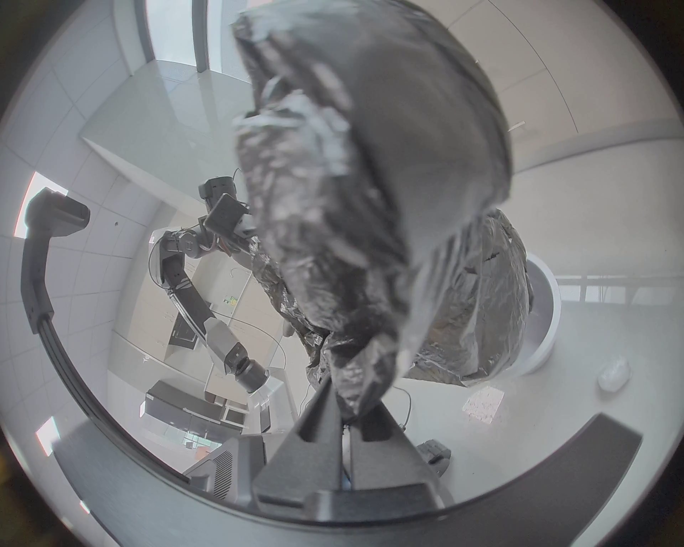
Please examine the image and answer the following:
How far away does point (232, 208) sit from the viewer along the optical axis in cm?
21.0

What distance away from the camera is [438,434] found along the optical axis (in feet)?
1.267

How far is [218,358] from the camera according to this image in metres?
0.420

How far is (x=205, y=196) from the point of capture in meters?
0.257

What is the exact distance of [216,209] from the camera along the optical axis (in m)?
0.200
